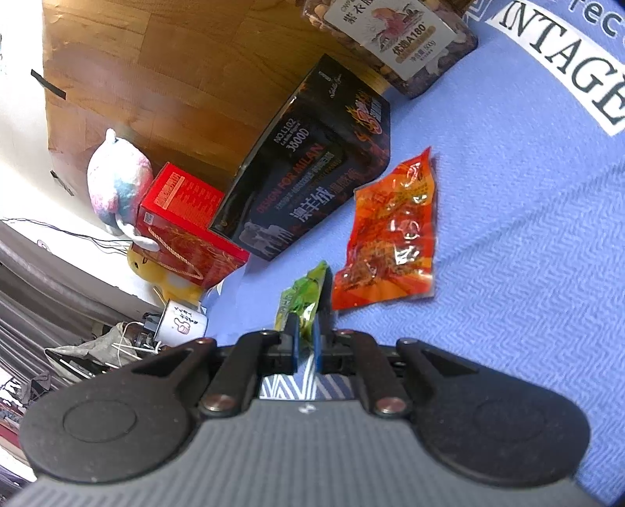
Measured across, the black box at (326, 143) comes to 0.09 m.
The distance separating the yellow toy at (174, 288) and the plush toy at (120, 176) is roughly 0.31 m.
